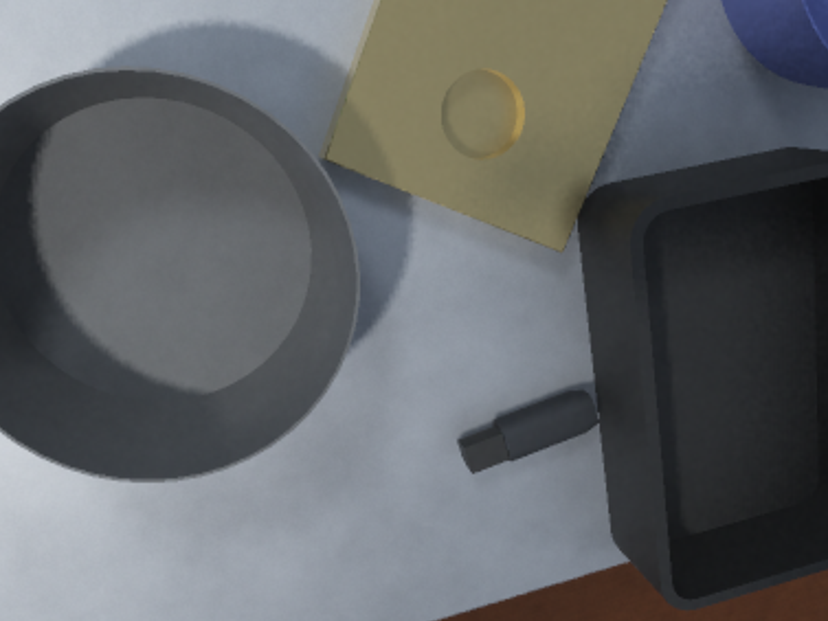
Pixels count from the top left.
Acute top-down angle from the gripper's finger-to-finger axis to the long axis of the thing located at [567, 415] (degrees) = 17
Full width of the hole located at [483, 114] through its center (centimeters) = 3.1
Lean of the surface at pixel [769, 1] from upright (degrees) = 1
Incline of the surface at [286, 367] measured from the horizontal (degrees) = 79
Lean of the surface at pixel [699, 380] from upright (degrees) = 90
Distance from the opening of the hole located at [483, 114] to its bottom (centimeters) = 0.9
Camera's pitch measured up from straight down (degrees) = 18
